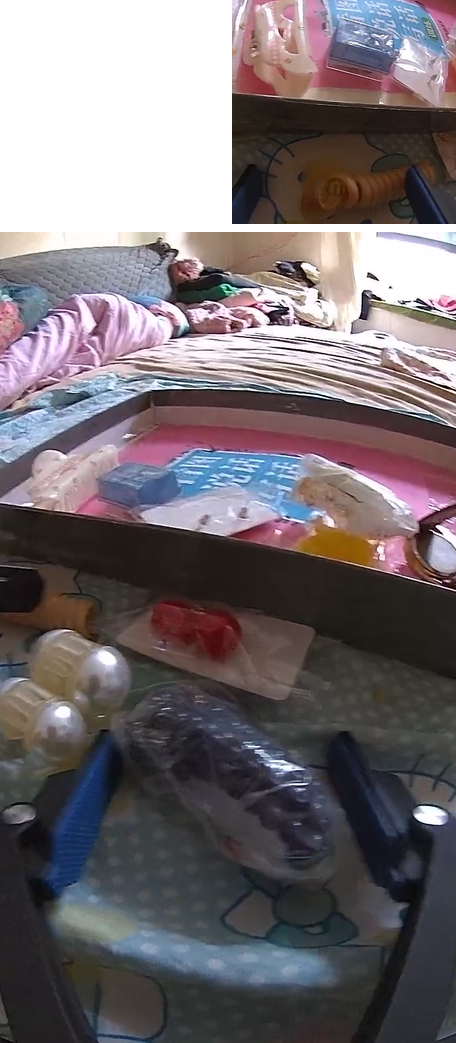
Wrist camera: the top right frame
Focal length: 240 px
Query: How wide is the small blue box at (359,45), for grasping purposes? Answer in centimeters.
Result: Maybe 4.3 cm.
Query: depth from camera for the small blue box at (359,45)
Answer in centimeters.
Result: About 14.6 cm from the camera.
